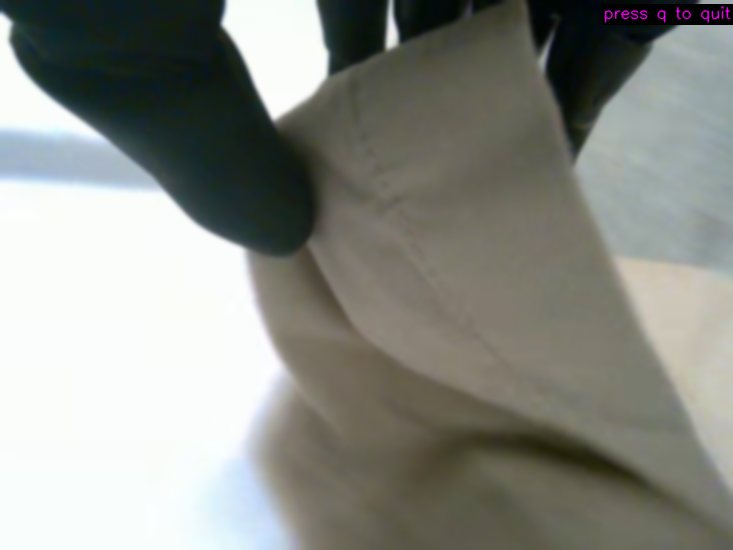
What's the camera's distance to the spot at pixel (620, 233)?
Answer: 58.5cm
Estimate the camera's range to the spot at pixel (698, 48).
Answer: 51.1cm
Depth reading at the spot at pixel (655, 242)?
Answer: 55.5cm
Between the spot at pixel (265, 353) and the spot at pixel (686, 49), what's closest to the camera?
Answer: the spot at pixel (265, 353)
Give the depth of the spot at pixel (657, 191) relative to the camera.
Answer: 54.9cm
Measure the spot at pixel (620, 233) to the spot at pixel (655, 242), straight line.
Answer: 4.3cm
